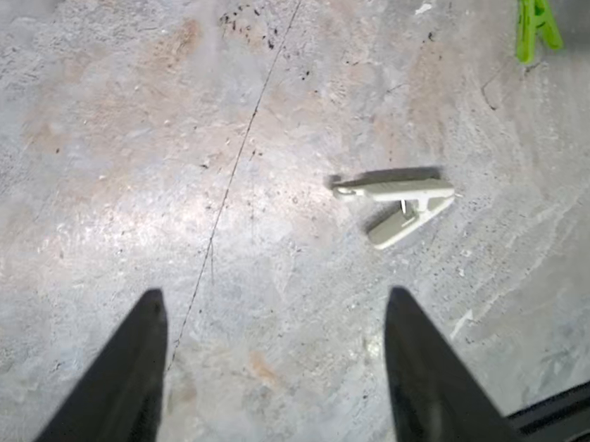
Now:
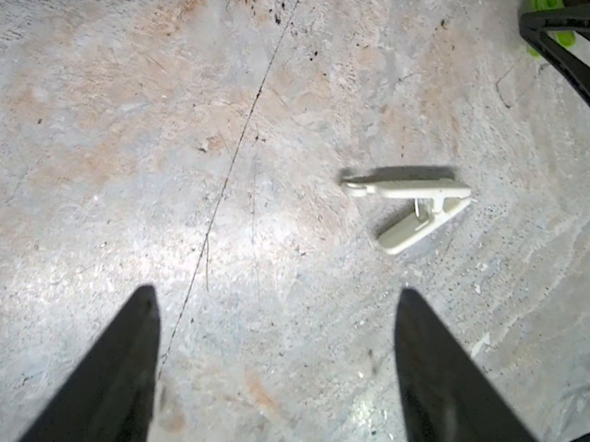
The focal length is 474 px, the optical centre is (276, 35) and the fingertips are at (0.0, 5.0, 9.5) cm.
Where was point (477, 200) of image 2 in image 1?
[462, 195]
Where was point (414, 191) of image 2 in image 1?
[401, 193]
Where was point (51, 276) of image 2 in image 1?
[75, 280]
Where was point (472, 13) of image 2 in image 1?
[459, 24]
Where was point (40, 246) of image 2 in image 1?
[64, 256]
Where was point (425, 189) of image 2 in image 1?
[411, 191]
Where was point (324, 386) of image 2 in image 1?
[320, 360]
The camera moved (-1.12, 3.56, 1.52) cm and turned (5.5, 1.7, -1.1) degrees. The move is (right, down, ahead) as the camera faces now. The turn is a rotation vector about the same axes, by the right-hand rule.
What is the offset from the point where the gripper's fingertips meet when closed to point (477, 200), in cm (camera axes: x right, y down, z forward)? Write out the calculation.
Same point in image 1: (462, 195)
Lens distortion: small
Without the rotation = (462, 195) rotated by (-5.5, -1.7, 1.1) degrees = (449, 249)
Disparity in y = 249 - 200 = 49 px
Pixels from centre = 249 - 35 = 214 px
Depth = (focal length * move down - pixels from centre * move ahead) / disparity = (474 * 3.56 - 214 * 1.52) / 49 = (1687.44 - 325.28) / 49 = 1362.16 / 49 = 27.8 cm
Right of the camera: about 11.8 cm
Down from the camera: about 9.0 cm
From the fingertips = (right, down, depth) - fingertips = (11.8, 9.0, 27.8) - (0.0, 5.0, 9.5) = (11.8, 4.0, 18.3) cm
Would the fingertips close on that exact spot? no
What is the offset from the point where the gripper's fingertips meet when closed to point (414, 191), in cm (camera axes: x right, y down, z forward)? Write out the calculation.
Same point in image 1: (401, 193)
Lens distortion: small
Without the rotation = (401, 193) rotated by (-5.5, -1.7, 1.1) degrees = (387, 246)
Disparity in y = 246 - 191 = 55 px
Pixels from centre = 246 - 35 = 211 px
Depth = (focal length * move down - pixels from centre * move ahead) / disparity = (474 * 3.56 - 211 * 1.52) / 55 = (1687.44 - 320.72) / 55 = 1366.72 / 55 = 24.8 cm
Right of the camera: about 7.3 cm
Down from the camera: about 7.6 cm
From the fingertips = (right, down, depth) - fingertips = (7.3, 7.6, 24.8) - (0.0, 5.0, 9.5) = (7.3, 2.6, 15.3) cm
Would the fingertips close on that exact spot? no
